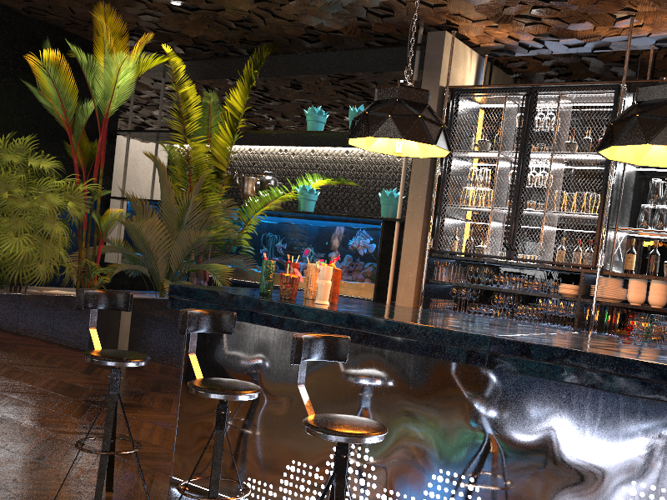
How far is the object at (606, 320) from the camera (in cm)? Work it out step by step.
Edge pixels: (608, 306), (603, 332)
Physical span ≈ 21.7 cm
Span in the image = sqrt((608 - 603)^2 + (332 - 306)^2) = 26 px
Focal length ≈ 740 px
Depth = focal length * physical span / span in the image = 740 * 21.7 / 26 = 617.6 cm
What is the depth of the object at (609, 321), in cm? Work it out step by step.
Edge pixels: (611, 306), (607, 332)
Physical span ≈ 21.3 cm
Span in the image = sqrt((611 - 607)^2 + (332 - 306)^2) = 26 px
Depth = focal length * physical span / span in the image = 740 * 21.3 / 26 = 606.2 cm
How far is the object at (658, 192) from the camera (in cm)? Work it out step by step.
Edge pixels: (657, 178), (655, 207)
Physical span ≈ 23.9 cm
Span in the image = sqrt((657 - 655)^2 + (207 - 178)^2) = 29 px
Depth = focal length * physical span / span in the image = 740 * 23.9 / 29 = 609.9 cm
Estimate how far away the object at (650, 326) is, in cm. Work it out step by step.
Edge pixels: (650, 314), (650, 340)
Physical span ≈ 21.5 cm
Span in the image = 340 - 314 = 26 px
Depth = focal length * physical span / span in the image = 740 * 21.5 / 26 = 611.9 cm
